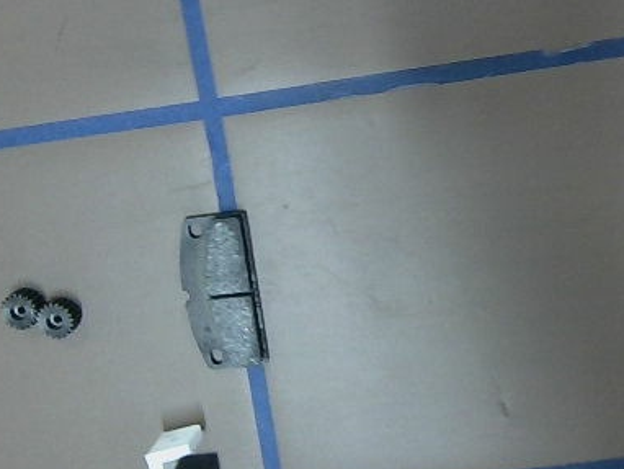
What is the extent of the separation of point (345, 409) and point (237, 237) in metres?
0.125

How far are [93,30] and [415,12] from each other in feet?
0.574

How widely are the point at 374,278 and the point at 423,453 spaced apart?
116mm

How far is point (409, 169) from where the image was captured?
42.0 cm

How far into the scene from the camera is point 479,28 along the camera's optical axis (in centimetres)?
39.6

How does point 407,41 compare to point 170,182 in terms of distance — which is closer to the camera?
point 407,41

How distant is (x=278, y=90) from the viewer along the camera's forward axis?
41.5 centimetres

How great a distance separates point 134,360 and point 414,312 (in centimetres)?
16.9

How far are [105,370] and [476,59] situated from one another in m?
0.284

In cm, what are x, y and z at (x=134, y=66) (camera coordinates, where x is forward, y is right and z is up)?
(42.0, -9.7, 9.3)

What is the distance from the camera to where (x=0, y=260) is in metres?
0.458

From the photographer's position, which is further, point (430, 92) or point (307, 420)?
point (307, 420)

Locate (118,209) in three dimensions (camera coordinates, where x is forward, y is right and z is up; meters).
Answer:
(0.443, -0.110, 0.014)

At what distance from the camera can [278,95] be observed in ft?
1.365

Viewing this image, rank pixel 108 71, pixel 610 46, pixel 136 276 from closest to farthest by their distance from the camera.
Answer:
pixel 610 46, pixel 108 71, pixel 136 276

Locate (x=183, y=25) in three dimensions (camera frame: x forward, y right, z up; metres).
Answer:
(0.412, -0.069, 0.113)

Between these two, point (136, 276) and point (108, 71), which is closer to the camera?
point (108, 71)

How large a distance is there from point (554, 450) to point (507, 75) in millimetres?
229

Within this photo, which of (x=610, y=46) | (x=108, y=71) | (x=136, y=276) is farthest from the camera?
(x=136, y=276)

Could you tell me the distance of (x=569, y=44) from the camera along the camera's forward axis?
15.47 inches

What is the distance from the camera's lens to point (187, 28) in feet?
1.351

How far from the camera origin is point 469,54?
0.400 m

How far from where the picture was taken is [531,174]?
41.4cm
